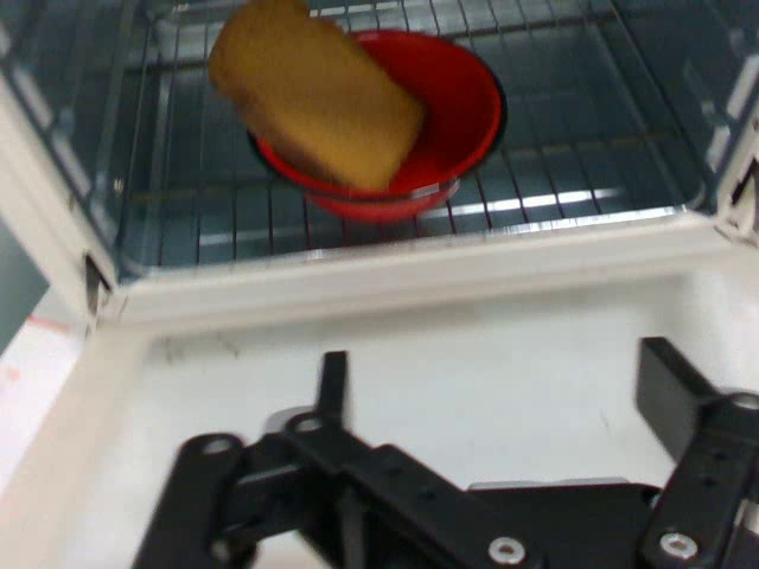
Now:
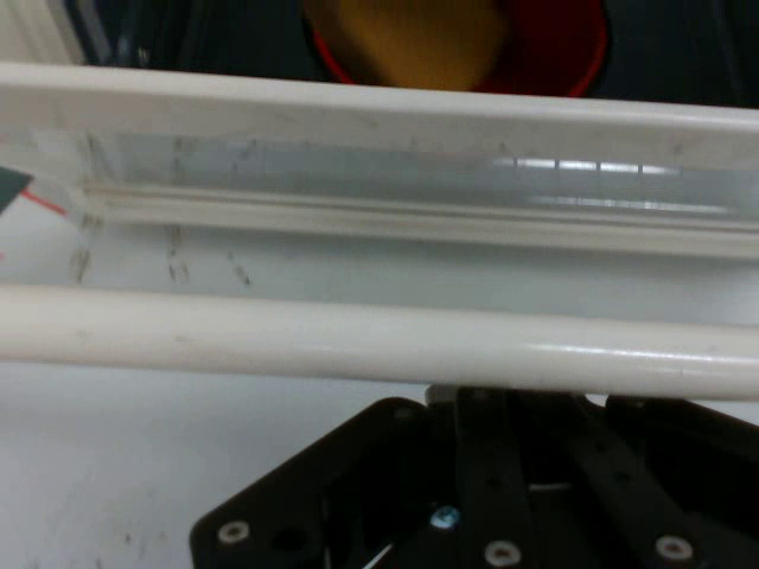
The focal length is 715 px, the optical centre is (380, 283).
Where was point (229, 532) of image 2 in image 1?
on the gripper
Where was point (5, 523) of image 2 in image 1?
out of view
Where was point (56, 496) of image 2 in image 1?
out of view
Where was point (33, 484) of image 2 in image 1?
out of view
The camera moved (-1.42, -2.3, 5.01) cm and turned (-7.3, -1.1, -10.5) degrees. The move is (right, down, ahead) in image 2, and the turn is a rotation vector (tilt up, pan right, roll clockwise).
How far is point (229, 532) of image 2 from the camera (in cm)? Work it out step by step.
Match in image 1: it moves with the camera, so can't triangulate
Depth ≈ 10.6 cm
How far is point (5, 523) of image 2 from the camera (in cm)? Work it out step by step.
Match in image 1: out of view, so can't triangulate
Depth ≈ 34.1 cm
